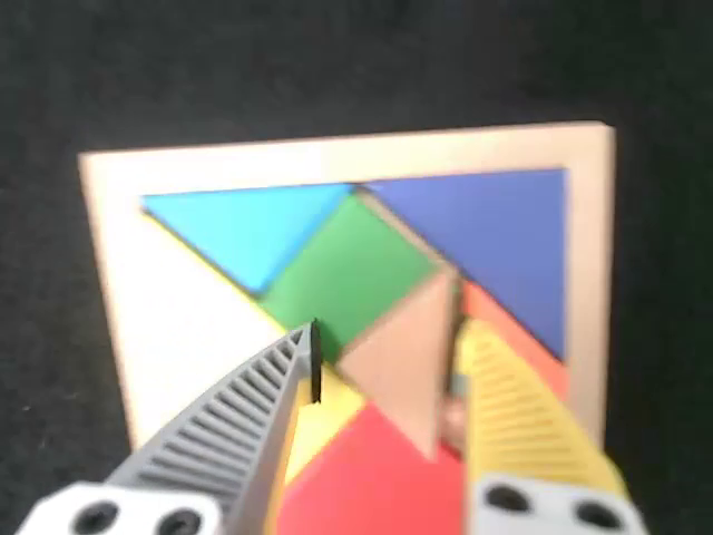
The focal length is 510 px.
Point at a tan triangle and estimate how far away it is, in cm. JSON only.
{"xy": [397, 362], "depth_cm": 12.9}
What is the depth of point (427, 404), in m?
0.132
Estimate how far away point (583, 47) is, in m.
0.119
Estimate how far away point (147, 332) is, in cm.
12.6
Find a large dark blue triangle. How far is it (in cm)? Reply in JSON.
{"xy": [496, 223], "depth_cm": 12.4}
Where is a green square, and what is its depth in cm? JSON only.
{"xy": [358, 266], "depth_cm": 12.5}
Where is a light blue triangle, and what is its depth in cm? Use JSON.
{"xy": [248, 231], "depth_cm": 12.3}
